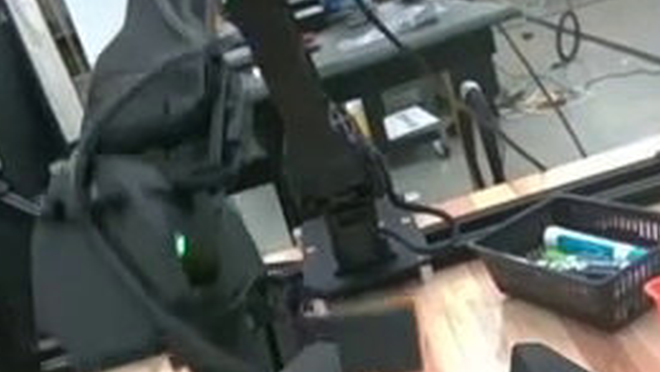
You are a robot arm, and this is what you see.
Taking depth into account, what's the distance between the surface at (251, 3) and the surface at (481, 218)?
=> ~34.2 cm.
Taking depth into account, what's the distance between the surface at (330, 56) and the surface at (327, 236)?
=> ~50.1 cm.
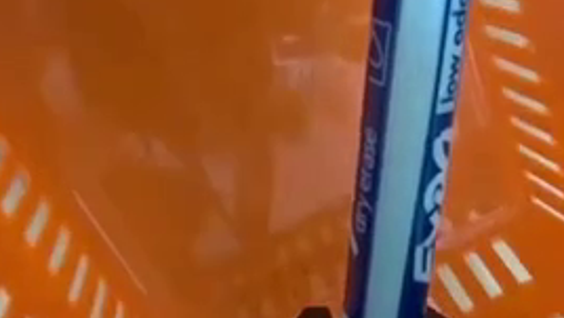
Taking depth into account, what's the distance between the surface at (219, 222) and the surface at (426, 85)?
=> ~8.2 cm.
Taking depth into account, what's the distance between the surface at (520, 209) and the surface at (127, 316)?
=> ~8.9 cm.
